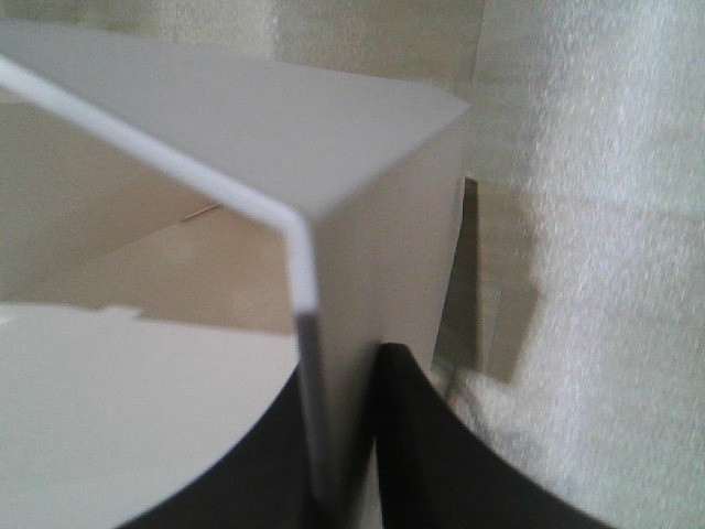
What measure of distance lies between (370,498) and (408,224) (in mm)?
60

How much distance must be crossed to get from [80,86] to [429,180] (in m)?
0.083

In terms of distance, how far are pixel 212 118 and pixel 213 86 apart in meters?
0.022

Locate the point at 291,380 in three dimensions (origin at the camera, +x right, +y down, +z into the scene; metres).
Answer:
(-0.011, 0.024, 0.097)

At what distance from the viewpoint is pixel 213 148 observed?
7.9 cm

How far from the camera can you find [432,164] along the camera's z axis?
0.139 metres

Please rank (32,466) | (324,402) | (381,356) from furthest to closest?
(32,466), (381,356), (324,402)

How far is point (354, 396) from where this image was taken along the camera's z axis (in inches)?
3.78

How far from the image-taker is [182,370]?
32.7 centimetres

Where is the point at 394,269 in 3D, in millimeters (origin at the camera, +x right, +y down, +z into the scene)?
(9, 5, 122)

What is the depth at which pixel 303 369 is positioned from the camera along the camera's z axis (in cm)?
8.5

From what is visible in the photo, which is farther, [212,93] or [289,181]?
[212,93]

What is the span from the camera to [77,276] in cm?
42.6

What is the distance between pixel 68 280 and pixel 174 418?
0.630ft

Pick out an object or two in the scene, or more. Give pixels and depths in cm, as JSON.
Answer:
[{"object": "rim wall", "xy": [332, 277], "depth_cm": 7.7}]

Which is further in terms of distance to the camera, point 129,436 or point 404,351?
point 129,436

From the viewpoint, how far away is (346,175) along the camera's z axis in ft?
0.279

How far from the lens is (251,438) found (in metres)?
0.080
